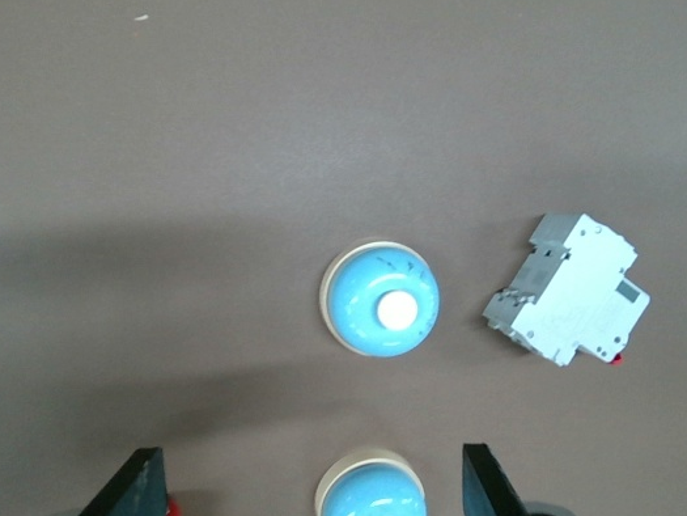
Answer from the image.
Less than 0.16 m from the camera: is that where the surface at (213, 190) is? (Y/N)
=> N
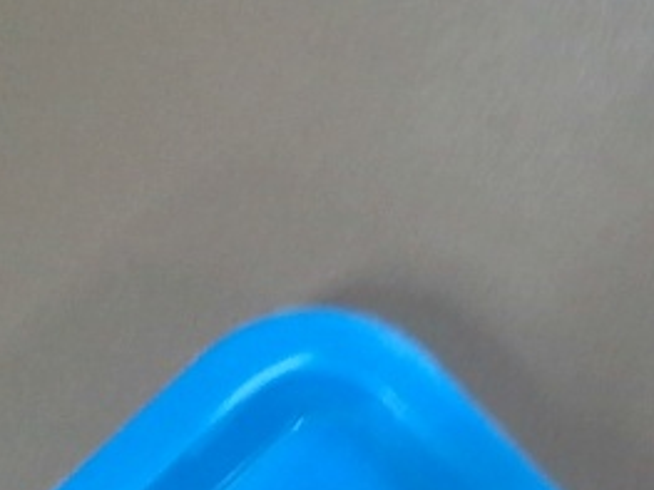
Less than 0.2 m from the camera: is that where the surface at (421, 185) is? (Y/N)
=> N
